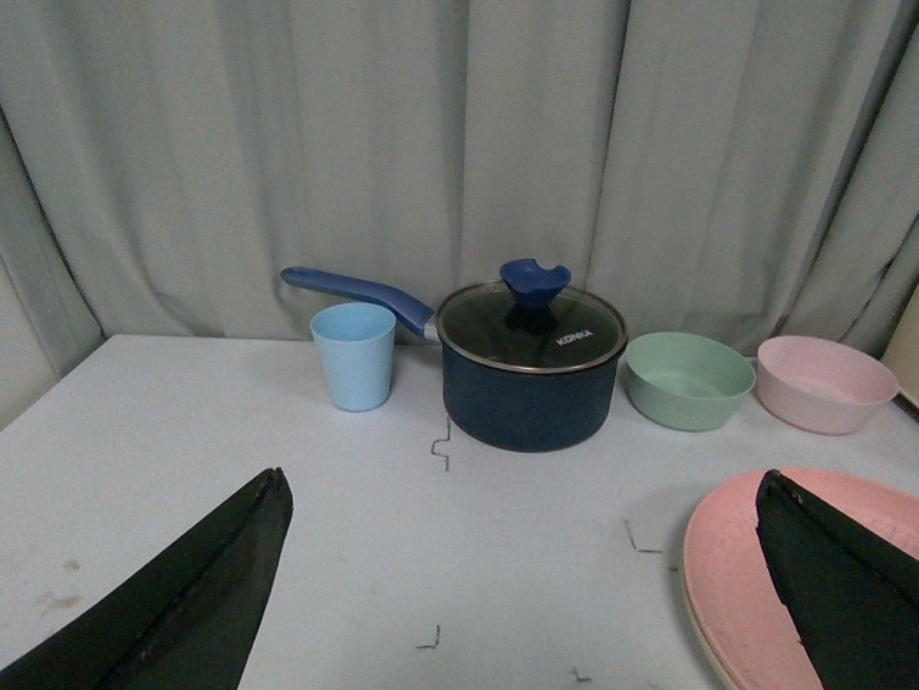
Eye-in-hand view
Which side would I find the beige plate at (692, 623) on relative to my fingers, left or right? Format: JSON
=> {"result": "right"}
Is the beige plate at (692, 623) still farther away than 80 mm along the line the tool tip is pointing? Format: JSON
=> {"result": true}
